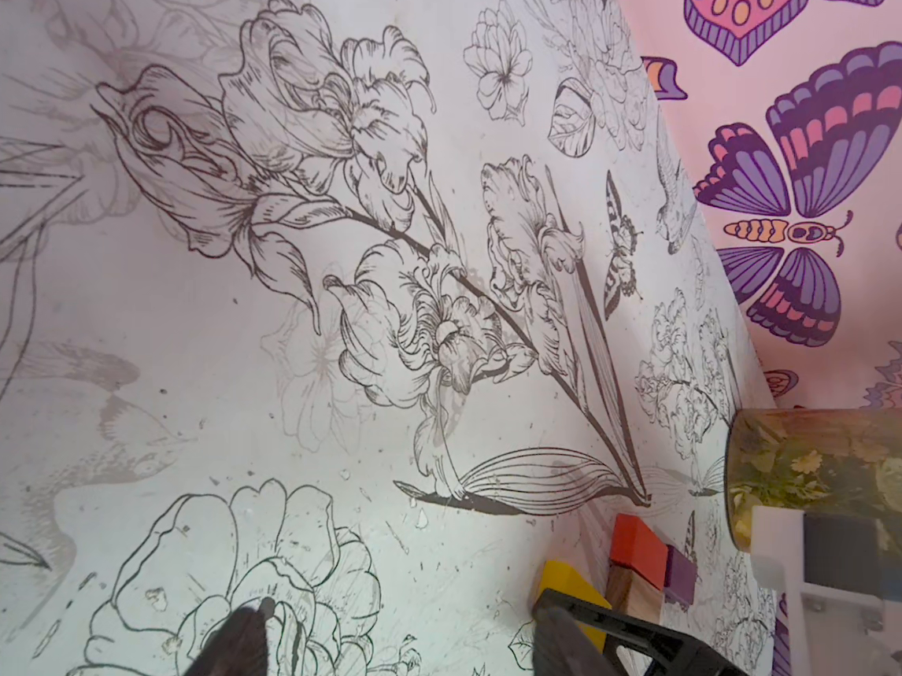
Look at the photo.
Which direction, right or left, would the yellow rectangular block at (563, 579) travel in this view if relocated farther from the gripper on the same side? -> right
From the wrist camera's view, if the gripper slides left, is it moving away from or toward the purple block at (678, 567)? -> away from
